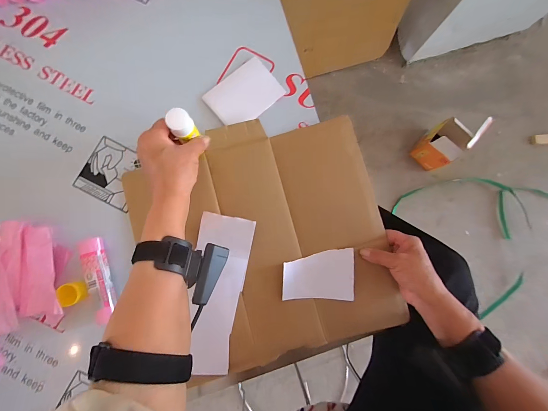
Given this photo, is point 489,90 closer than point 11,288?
No

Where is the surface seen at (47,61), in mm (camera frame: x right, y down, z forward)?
(-359, -228, 410)

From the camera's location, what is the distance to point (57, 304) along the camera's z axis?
1.146 feet

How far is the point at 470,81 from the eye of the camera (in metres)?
0.952

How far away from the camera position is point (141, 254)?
268 mm

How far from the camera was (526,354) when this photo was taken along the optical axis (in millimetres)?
830

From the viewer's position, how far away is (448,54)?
0.998 meters

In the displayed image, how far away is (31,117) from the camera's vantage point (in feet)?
1.310

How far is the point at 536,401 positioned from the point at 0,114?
777 mm

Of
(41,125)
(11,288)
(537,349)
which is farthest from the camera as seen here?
(537,349)

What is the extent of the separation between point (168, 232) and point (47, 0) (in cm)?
46.0

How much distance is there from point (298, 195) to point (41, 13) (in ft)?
1.656

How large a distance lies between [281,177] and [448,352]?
315 millimetres

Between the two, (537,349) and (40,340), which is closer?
(40,340)

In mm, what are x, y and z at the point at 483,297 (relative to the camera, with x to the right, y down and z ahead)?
(702, 307, 869)

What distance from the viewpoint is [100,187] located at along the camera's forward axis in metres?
0.397

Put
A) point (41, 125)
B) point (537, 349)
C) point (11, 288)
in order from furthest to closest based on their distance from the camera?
point (537, 349)
point (41, 125)
point (11, 288)

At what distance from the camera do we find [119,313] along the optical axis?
22.6cm

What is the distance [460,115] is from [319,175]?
0.803m

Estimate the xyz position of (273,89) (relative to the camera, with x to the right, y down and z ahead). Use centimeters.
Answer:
(-0.1, -19.1, 42.6)

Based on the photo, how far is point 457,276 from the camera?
1.343 ft

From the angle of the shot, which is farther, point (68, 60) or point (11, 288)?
point (68, 60)

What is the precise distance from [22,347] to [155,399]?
0.311m
